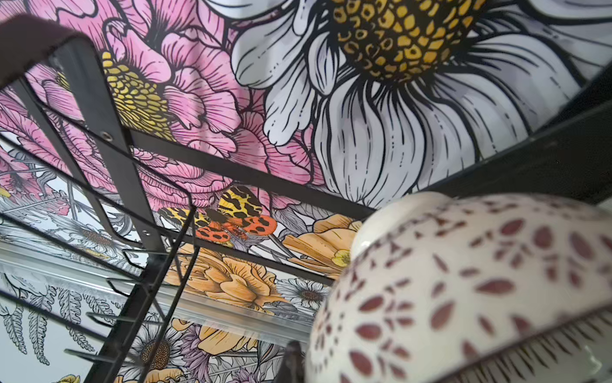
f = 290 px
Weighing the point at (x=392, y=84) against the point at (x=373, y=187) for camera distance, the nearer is the point at (x=392, y=84).
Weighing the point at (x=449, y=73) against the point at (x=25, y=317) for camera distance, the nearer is the point at (x=449, y=73).
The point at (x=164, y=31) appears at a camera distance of 0.180 m.
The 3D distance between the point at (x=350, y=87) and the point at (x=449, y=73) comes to 0.057 m.
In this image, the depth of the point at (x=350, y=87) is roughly 0.182 m.
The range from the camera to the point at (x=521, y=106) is 0.168 m.
